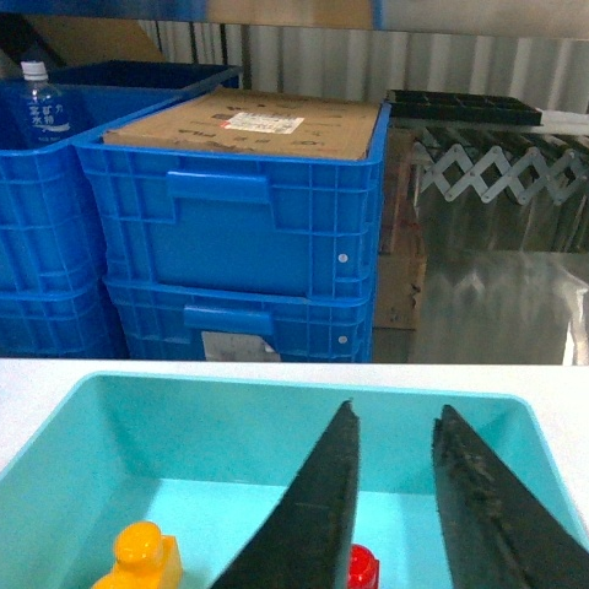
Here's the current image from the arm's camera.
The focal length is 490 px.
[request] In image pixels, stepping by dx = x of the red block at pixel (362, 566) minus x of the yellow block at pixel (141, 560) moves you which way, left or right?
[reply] right
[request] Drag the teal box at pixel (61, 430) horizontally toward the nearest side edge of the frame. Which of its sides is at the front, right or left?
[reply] left
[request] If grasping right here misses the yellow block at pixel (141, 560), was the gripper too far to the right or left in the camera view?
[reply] right
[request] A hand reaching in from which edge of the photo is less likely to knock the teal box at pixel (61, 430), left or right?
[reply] right
